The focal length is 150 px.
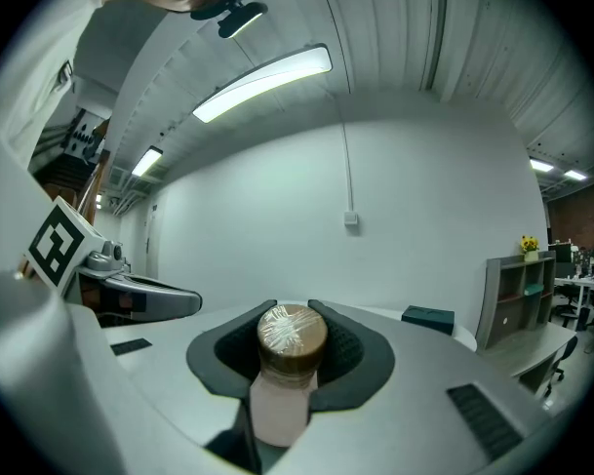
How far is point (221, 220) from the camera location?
1.515m

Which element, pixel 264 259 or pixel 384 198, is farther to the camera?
pixel 264 259

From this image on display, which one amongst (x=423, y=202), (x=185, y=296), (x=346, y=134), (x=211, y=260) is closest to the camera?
(x=185, y=296)

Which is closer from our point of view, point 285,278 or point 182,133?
point 285,278

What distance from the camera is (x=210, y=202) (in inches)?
64.74

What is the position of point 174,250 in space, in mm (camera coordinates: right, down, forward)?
(-1985, 221, 1968)

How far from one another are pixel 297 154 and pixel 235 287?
4.552 feet

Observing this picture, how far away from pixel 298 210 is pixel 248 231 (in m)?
0.535

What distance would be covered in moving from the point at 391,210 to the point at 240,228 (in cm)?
129.9

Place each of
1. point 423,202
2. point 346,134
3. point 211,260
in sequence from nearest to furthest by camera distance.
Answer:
point 423,202 → point 346,134 → point 211,260

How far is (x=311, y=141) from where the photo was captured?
1.170 metres

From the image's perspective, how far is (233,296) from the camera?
136.0 cm

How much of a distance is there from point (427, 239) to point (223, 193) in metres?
1.933

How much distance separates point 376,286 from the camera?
0.891 meters

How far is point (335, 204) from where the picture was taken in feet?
3.442

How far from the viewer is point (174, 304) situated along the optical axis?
117mm

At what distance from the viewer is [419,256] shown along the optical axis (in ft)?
2.618

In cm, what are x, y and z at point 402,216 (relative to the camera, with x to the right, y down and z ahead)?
(70.3, -13.8, 86.2)

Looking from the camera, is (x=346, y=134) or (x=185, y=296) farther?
(x=346, y=134)

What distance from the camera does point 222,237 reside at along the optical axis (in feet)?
4.870

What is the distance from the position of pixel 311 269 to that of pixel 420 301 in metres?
0.791

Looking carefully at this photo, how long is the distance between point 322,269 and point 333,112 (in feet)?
4.640

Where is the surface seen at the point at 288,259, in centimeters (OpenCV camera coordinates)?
(-6.9, 17.8, 115.9)
